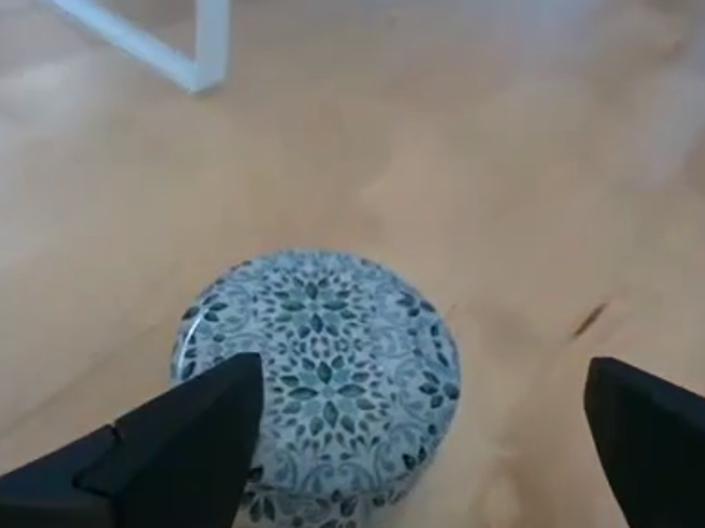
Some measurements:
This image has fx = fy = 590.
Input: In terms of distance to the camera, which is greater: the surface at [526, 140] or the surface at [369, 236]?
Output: surface at [526, 140]
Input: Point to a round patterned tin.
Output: [317, 391]
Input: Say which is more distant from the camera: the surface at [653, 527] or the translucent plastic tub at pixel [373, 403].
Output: no translucent plastic tub in this image
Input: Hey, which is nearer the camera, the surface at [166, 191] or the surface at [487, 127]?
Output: surface at [166, 191]
